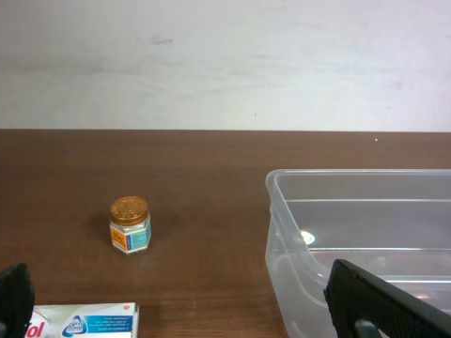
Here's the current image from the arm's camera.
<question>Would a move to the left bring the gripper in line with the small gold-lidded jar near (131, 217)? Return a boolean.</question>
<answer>true</answer>
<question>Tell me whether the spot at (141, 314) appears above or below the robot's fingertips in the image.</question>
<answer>below</answer>
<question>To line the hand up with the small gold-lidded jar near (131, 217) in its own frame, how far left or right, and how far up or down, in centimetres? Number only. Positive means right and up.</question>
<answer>(-5.5, -11.3)</answer>
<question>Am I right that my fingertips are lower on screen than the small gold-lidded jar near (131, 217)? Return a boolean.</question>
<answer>true</answer>
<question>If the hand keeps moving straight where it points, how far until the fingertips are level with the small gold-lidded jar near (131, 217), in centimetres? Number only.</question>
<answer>19.4</answer>
